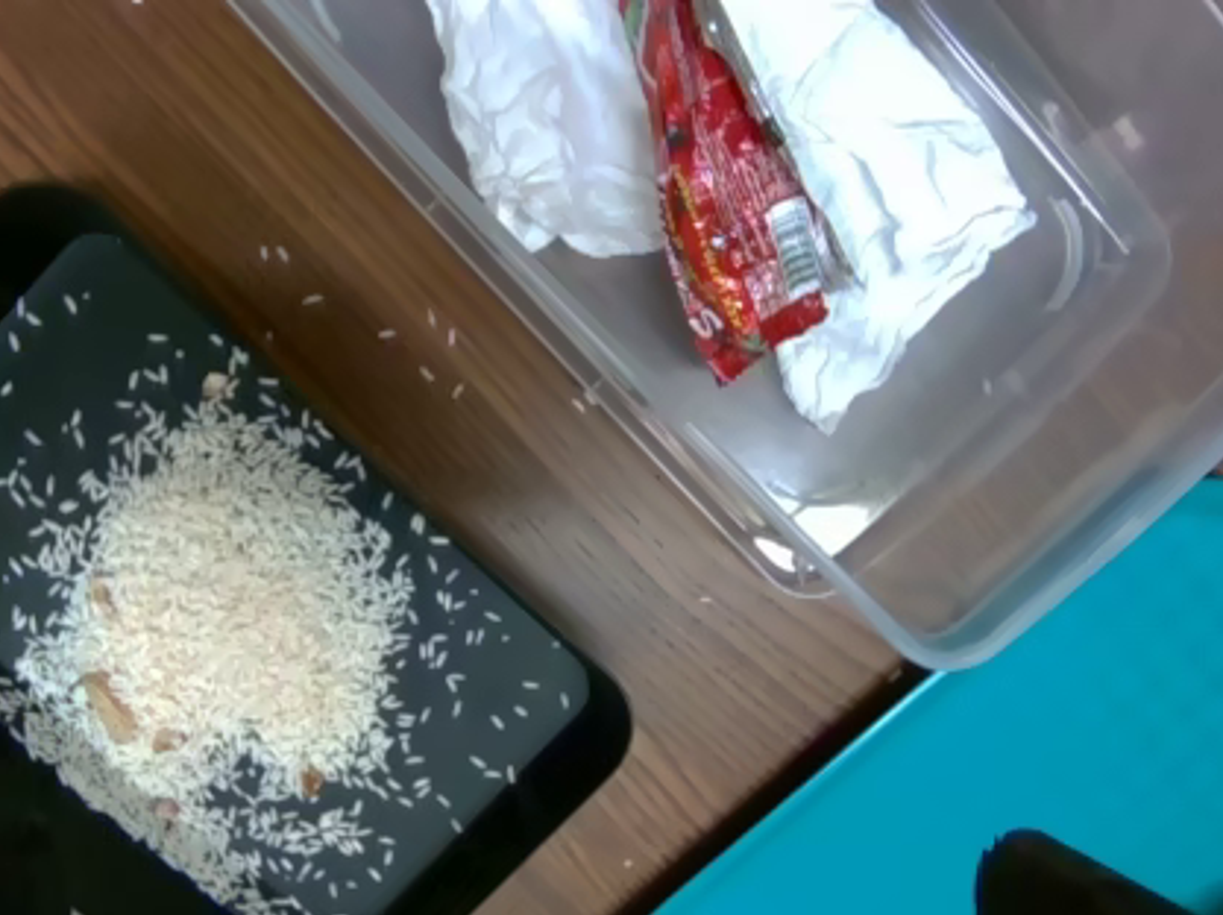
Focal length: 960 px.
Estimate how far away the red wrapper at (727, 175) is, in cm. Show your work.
Real size ≈ 4.3 cm
Edges: (661, 196), (787, 157)
Size in pixels = √((787 - 661)² + (196 - 157)²) = 132 px
Depth = focal length × real size / size in pixels = 960 × 4.3 / 132 = 31.3 cm
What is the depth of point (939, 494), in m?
0.357
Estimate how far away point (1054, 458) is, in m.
0.351
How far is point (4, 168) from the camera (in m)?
0.328
